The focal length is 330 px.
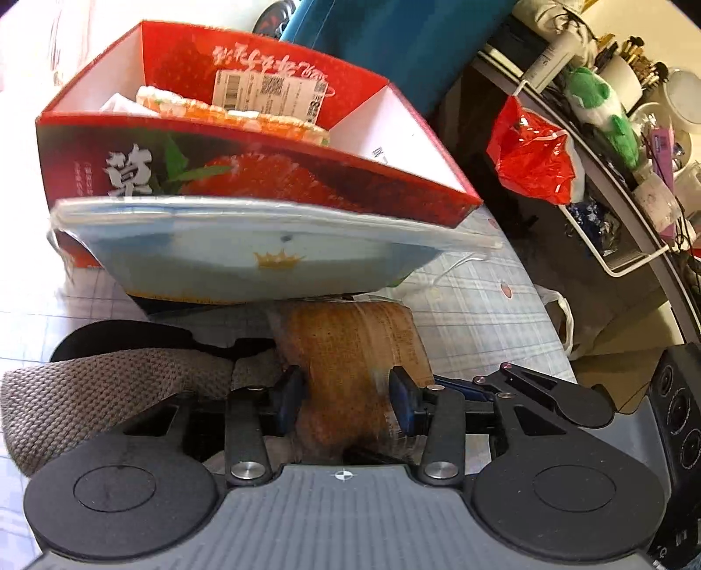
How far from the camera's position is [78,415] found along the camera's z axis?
10.8 cm

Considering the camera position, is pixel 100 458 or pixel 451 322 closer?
pixel 100 458

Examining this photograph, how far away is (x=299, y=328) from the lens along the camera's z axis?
6.14 inches

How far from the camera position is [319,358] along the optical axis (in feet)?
0.48

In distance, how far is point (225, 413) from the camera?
0.08 meters

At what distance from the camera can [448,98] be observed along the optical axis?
64.4 centimetres

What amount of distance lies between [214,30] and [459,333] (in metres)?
0.41

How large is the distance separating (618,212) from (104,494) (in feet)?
1.98

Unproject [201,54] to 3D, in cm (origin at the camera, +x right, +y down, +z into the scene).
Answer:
(-14.9, -24.7, 24.3)

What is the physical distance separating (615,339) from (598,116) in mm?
600

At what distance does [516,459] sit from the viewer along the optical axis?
57 mm

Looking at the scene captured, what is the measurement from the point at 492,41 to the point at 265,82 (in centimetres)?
51.4

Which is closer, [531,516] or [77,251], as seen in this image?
[531,516]

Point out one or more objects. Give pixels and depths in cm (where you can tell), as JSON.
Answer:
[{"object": "white rack", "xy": [612, 246], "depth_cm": 41.3}, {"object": "green plush", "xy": [601, 105]}, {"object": "grey knitted cloth", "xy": [100, 389]}, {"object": "gold crown", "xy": [263, 259]}, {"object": "red strawberry-print box", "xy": [306, 183]}, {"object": "red plastic bag", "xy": [534, 154], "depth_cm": 37.3}]

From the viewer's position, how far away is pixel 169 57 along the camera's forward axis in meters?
0.23

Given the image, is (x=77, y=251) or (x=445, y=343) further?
(x=445, y=343)

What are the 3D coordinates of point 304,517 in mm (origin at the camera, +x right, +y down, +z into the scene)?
(-7, 38, 47)

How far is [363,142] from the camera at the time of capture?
330mm
